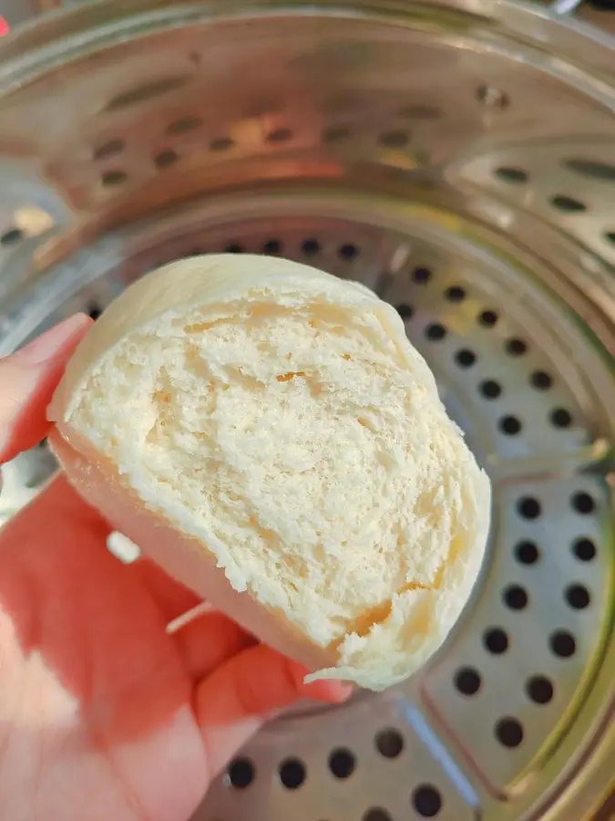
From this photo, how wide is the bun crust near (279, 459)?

8.2 cm

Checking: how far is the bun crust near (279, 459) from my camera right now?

19.7 cm

